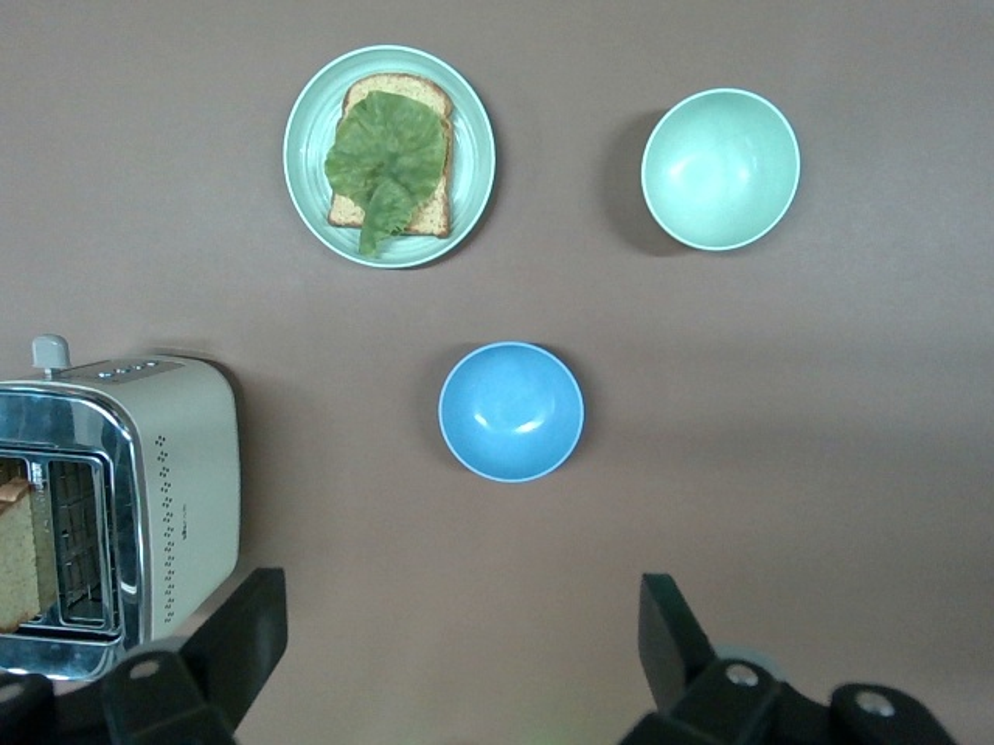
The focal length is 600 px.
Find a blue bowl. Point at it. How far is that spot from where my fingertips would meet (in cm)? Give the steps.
Where the fingertips would meet: pixel (464, 606), depth ~ 16.4 cm
Blue bowl: pixel (511, 412), depth ~ 61.2 cm
Forward = object depth - fingertip depth = 61.2 - 16.4 = 44.8 cm
Right of the fingertips ~ 2.0 cm
Down from the fingertips ~ -2.9 cm
Total distance = sqrt(forward**2 + right**2 + down**2) = sqrt(44.8**2 + 2.0**2 + (-2.9)**2) = 44.9 cm
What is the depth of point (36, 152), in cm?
59.4
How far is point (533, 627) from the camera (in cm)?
65.9
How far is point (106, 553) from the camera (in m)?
0.484
